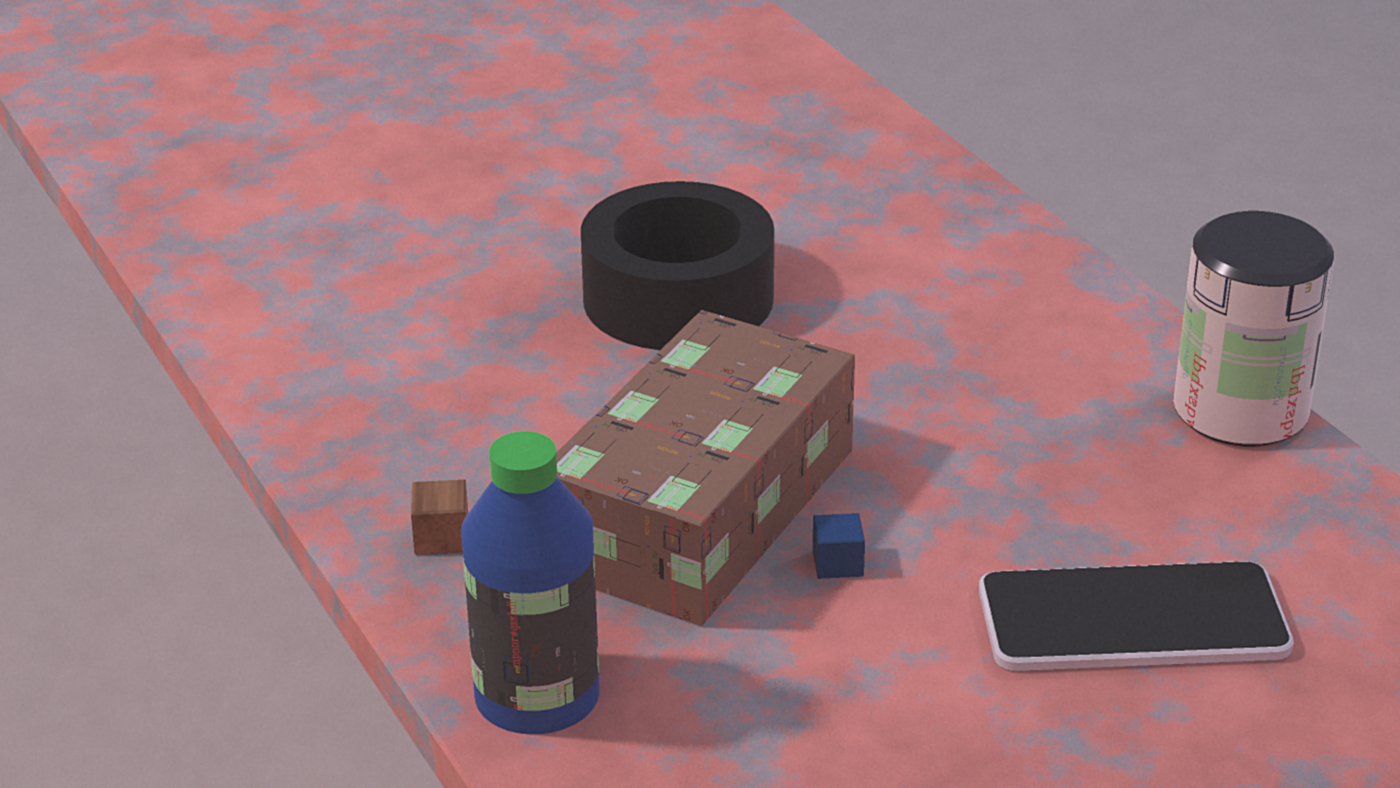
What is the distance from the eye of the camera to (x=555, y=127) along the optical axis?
1.667 metres

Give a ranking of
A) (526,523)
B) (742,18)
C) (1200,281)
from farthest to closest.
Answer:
(742,18) > (1200,281) > (526,523)

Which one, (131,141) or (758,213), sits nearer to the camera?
(758,213)

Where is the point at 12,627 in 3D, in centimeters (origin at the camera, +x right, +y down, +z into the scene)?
(-64.6, 21.9, 234.8)

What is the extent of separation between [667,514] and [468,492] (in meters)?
0.163

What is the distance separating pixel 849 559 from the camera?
1.262m

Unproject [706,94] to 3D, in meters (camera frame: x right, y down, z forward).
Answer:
(0.004, -0.204, 1.704)

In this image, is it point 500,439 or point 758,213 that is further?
point 758,213

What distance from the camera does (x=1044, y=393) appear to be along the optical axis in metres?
1.404

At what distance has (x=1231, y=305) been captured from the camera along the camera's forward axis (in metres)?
1.311

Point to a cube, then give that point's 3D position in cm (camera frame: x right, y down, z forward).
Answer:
(838, 545), at (7.0, 7.6, 125.6)

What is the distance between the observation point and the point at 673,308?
1.426 metres

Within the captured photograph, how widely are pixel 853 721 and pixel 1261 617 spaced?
21.4 centimetres

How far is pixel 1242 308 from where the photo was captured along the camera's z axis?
130.9 cm

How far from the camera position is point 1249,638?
121.4 cm

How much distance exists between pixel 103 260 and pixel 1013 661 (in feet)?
2.171

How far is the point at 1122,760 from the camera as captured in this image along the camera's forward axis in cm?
115.6

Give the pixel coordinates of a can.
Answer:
(1252, 327)

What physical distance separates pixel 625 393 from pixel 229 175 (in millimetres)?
441
